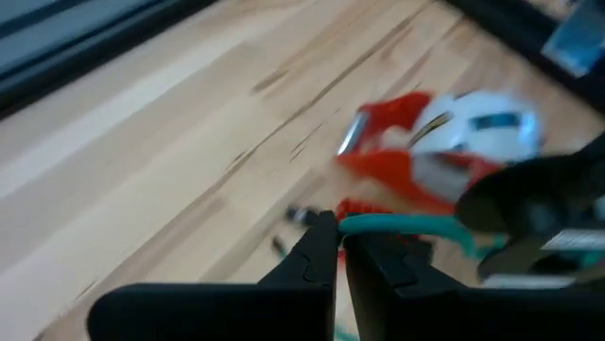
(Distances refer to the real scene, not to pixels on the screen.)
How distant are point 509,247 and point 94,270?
0.230 meters

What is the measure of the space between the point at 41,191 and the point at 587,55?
0.528 metres

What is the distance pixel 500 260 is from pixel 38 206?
270 millimetres

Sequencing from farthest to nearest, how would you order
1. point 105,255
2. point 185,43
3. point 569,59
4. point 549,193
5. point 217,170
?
1. point 569,59
2. point 185,43
3. point 217,170
4. point 105,255
5. point 549,193

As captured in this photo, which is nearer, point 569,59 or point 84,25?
point 84,25

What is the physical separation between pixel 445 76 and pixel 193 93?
0.250 m

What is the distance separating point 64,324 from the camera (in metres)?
0.178

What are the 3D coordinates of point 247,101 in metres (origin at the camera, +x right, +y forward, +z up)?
(-0.050, 0.261, 0.061)

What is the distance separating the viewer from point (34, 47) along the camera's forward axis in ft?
0.743

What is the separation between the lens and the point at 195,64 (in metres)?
0.266

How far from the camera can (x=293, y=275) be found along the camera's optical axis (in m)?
0.061

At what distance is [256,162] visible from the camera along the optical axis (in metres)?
0.240

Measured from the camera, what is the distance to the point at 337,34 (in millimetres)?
312

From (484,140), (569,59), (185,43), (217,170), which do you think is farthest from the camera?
(569,59)

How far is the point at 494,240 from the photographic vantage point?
0.158 m

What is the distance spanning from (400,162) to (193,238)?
154 millimetres

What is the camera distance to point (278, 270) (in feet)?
0.209

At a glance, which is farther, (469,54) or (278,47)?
(469,54)

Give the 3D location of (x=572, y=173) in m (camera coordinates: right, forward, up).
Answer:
(0.115, 0.130, 0.000)

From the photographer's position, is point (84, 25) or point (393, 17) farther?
point (393, 17)

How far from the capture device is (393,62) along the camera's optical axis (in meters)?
0.311

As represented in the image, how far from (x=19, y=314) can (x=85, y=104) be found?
0.146 metres

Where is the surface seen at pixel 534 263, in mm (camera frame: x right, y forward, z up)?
(98, 129, -39)
